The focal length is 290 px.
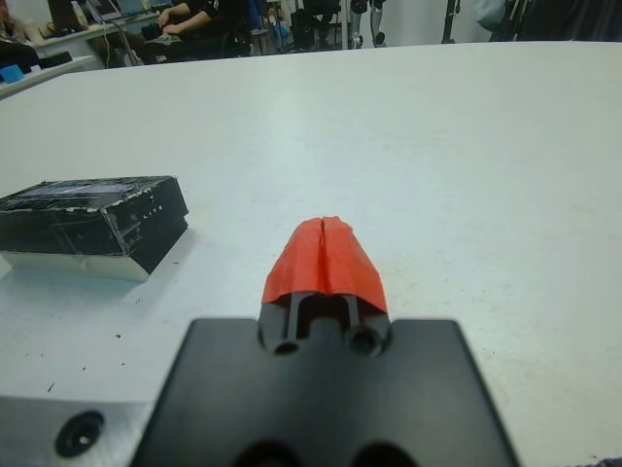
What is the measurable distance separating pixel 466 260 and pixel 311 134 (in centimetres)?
21.5

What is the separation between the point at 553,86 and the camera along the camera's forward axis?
352 millimetres

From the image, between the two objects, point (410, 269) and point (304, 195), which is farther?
point (304, 195)

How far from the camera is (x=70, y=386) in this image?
0.115 metres

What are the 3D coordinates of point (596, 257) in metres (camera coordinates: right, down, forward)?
(0.136, 0.003, 0.141)

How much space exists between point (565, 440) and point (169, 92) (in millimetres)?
621

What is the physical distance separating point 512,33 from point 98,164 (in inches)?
100.63

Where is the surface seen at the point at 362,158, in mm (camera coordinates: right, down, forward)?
(36, -80, 248)

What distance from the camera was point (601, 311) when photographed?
11.8 centimetres

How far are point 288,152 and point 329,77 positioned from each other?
0.911 ft

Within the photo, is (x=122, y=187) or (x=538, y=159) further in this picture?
(x=538, y=159)

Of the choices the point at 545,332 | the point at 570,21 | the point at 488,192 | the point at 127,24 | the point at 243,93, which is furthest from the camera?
the point at 127,24

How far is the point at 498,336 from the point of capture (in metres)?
0.114

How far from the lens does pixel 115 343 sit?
12.9 centimetres

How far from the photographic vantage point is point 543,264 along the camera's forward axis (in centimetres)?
14.0

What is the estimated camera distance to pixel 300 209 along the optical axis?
19.5cm

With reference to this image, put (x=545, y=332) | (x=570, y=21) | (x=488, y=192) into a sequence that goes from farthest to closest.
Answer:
(x=570, y=21)
(x=488, y=192)
(x=545, y=332)

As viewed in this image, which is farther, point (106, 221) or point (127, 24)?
point (127, 24)

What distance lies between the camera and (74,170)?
0.283 metres

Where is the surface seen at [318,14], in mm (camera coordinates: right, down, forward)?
(-19, -2043, 2474)

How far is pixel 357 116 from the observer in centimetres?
32.8

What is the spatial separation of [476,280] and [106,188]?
0.669ft

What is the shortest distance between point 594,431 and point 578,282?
0.224 feet
